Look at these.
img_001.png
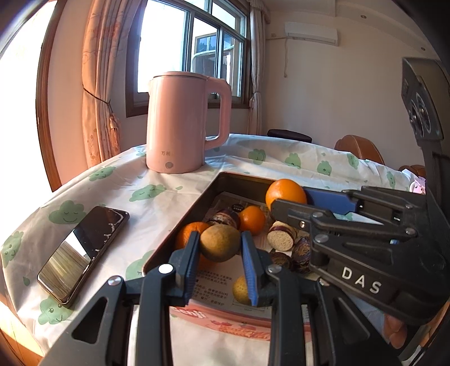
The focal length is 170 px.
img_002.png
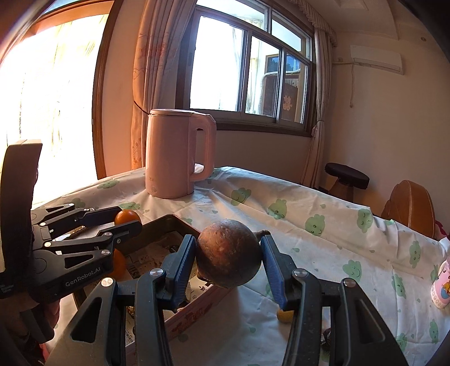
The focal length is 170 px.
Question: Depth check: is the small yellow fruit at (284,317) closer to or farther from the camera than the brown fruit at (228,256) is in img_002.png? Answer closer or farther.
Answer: Farther

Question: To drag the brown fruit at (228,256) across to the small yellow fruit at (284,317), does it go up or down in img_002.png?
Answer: Down

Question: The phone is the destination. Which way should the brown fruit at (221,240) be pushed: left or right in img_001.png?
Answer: Left

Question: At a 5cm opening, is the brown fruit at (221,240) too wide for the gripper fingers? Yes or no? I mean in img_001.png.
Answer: No

